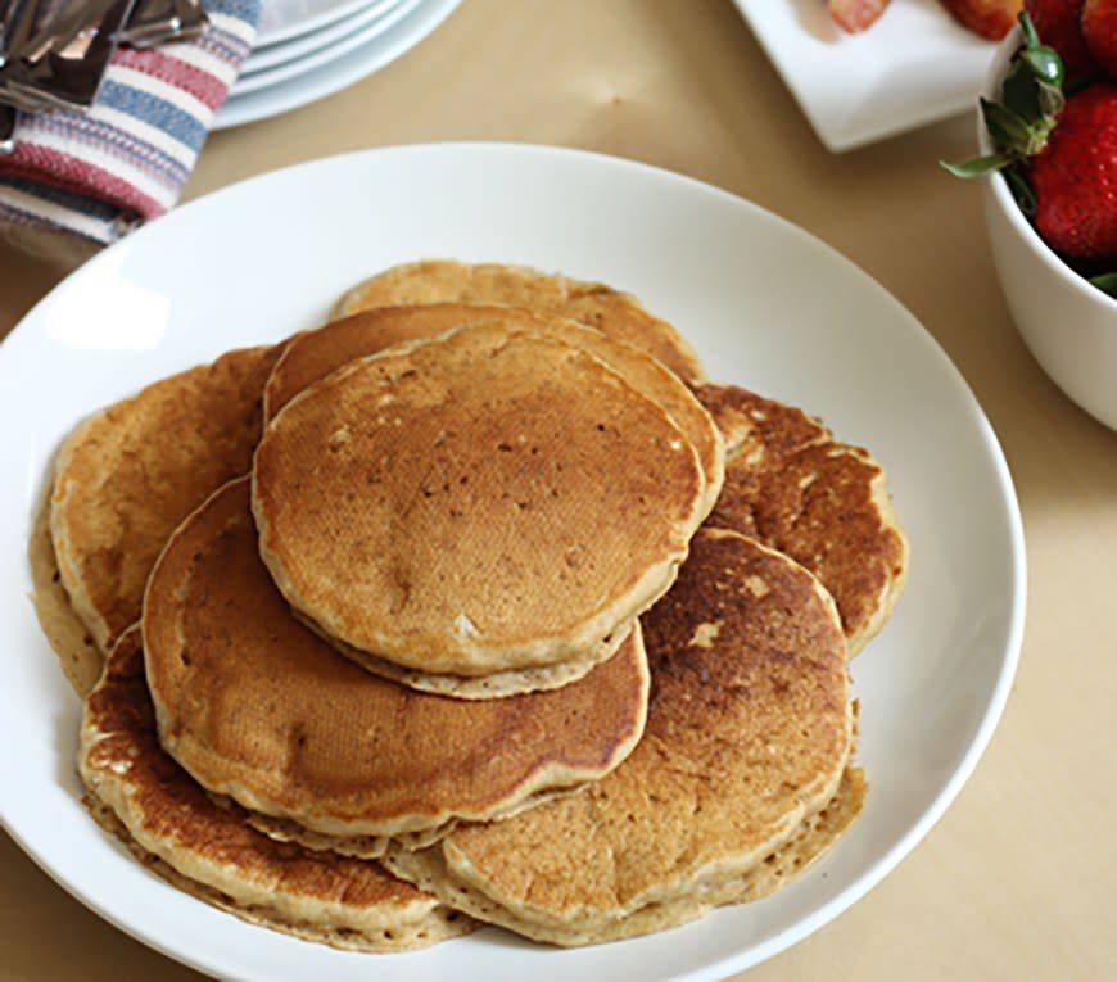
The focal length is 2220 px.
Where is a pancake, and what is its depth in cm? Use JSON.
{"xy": [343, 710], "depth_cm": 48.6}
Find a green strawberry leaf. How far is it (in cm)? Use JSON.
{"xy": [976, 166], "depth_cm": 56.3}
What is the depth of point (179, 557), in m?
0.515
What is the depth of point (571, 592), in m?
0.489
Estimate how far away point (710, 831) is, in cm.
48.1
